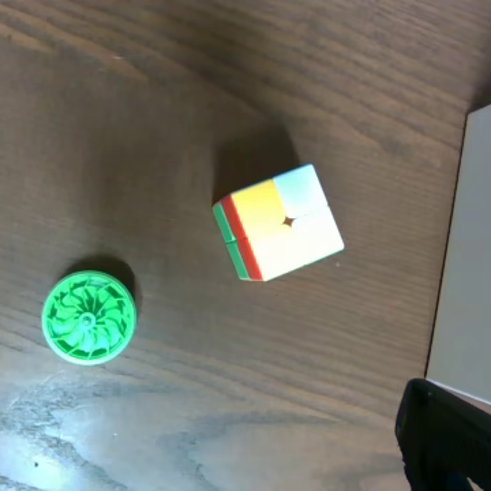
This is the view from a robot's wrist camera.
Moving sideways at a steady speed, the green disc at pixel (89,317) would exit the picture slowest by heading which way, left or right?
Right
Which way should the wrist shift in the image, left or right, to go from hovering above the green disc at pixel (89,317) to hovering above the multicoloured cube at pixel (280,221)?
Right
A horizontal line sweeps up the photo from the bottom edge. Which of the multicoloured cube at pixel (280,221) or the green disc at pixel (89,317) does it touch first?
The green disc
